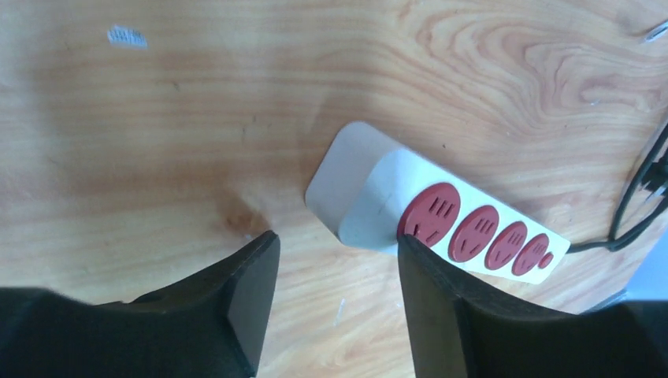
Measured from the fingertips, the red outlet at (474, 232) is 0.079 meters away.
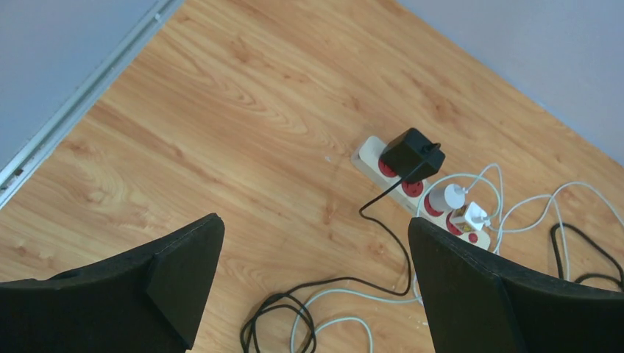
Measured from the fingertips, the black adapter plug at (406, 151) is 0.288 meters away.
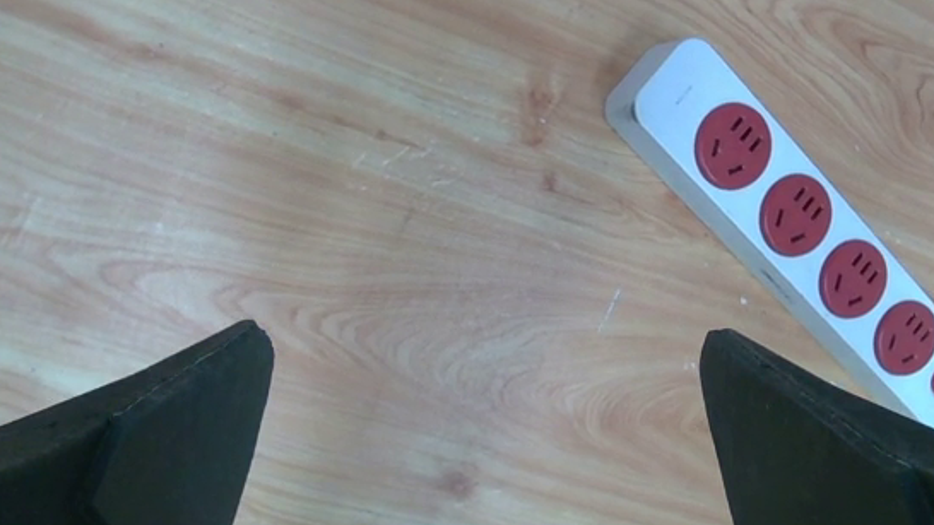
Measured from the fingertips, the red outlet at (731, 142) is 0.201 meters away.
